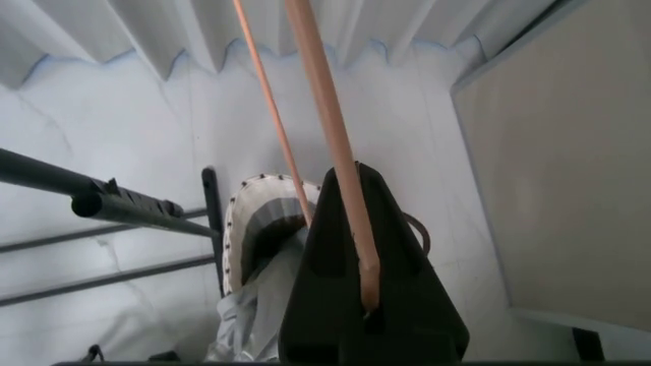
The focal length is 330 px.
Q1. How far away does pixel (475, 188) sit from the point where this was shot? In centimeters, please. Leave out the unit.
A1. 115.2

Q2. How far away does pixel (229, 139) sit from the point where this was shot? In centimeters, please. Leave out the unit.
A2. 105.8

Q3. how far away is pixel (600, 77) from pixel (475, 188)
In centimeters, please. Leave out the unit.
A3. 49.6

Q4. Estimate how far from the lens pixel (502, 332) is. In centimeters, please. Leave out the unit.
A4. 107.9

Q5. Seen from the camera, which is farther off, pixel (600, 77) or pixel (363, 153)?
A5. pixel (363, 153)

Q6. Tell me how far into the scene pixel (639, 272) sits, measured from the camera. In centimeters, please. Leave out the unit.
A6. 72.7

